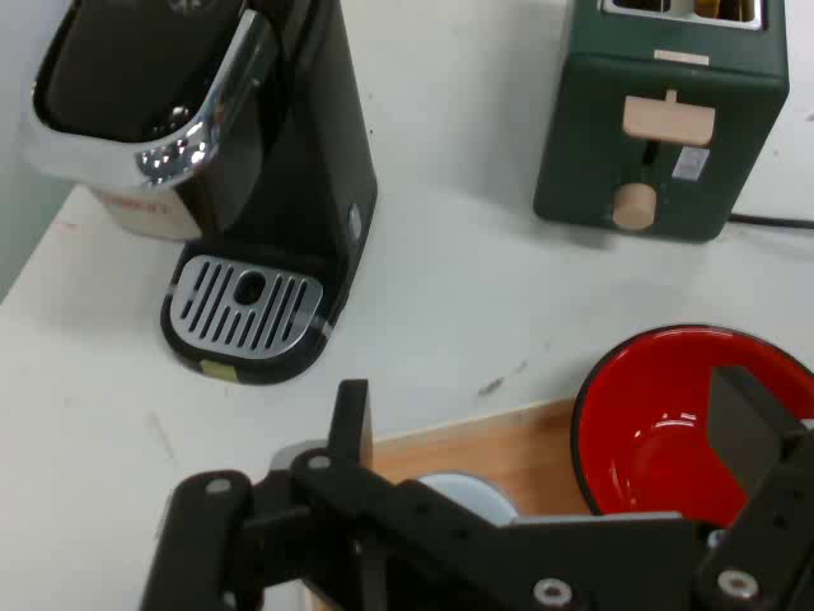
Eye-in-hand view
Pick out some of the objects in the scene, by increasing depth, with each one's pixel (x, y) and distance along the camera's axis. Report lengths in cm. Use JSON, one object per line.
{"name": "black coffee machine", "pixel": [234, 130], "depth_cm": 35.0}
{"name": "green toaster", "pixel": [663, 112], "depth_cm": 43.2}
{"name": "red bowl", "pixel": [639, 442], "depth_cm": 47.5}
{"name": "wooden tray", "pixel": [525, 452], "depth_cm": 48.2}

